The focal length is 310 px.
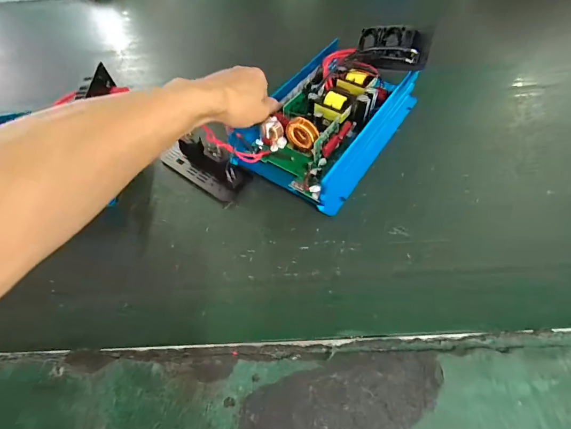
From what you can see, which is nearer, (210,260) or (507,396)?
(507,396)

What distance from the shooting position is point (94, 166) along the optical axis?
0.685ft

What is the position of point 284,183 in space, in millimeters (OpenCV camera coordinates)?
(-1, -39, 399)

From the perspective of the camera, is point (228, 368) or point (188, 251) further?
point (188, 251)

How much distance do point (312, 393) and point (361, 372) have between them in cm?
4.8

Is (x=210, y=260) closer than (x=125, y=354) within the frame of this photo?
No

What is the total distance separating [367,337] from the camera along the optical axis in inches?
12.10

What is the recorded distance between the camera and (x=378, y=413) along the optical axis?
268 millimetres

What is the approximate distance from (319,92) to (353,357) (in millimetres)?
337

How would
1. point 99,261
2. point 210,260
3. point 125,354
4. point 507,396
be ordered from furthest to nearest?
point 99,261 → point 210,260 → point 125,354 → point 507,396

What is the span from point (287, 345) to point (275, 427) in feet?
0.218

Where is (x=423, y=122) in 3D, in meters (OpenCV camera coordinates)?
(0.493, -0.330, 1.120)

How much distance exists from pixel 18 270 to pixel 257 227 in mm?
248

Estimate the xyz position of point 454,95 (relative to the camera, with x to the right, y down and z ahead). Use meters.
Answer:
(0.558, -0.392, 1.031)

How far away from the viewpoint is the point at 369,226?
381 mm

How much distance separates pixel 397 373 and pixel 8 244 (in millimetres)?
300

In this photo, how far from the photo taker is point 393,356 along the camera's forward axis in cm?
28.9

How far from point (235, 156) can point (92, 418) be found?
1.010 feet

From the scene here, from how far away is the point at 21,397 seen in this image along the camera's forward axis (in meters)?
0.289

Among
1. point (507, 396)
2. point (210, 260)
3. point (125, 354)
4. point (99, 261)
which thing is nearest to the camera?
point (507, 396)

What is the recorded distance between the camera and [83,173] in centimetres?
20.2

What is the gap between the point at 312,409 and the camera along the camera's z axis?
0.895ft

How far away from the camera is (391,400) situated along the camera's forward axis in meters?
0.272
